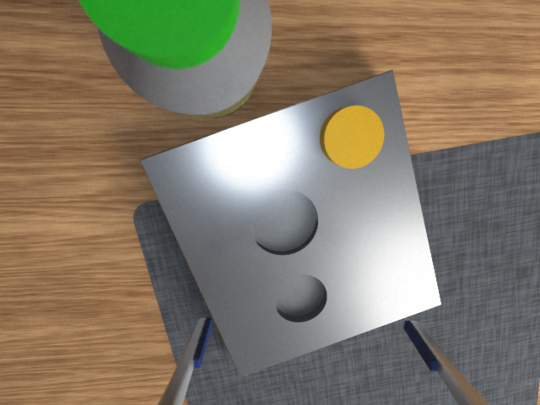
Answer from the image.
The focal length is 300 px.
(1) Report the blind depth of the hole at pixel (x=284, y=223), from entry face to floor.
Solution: 0.2 in
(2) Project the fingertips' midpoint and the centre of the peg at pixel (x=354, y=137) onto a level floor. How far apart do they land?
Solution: 3.3 in
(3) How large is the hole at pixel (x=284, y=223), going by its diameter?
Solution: 1.5 in
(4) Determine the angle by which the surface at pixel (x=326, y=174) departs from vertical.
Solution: 90 degrees
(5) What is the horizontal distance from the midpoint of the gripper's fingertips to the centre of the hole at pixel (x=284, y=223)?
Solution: 1.3 in
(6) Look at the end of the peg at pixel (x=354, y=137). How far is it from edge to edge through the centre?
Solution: 1.2 in
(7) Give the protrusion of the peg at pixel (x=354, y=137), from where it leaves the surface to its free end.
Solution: 0.4 in
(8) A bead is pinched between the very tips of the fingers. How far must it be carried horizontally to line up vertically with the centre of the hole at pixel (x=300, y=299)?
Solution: 0.7 in
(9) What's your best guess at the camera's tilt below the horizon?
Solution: 74 degrees
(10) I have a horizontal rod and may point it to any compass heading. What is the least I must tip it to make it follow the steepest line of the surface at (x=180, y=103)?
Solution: 63 degrees
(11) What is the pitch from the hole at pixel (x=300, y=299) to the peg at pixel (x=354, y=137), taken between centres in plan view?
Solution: 3.8 in
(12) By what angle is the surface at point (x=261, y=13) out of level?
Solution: 63 degrees
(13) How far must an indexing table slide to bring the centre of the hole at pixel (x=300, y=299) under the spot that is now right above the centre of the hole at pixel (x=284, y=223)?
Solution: 1.9 in
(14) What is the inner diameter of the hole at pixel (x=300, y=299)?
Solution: 1.3 in
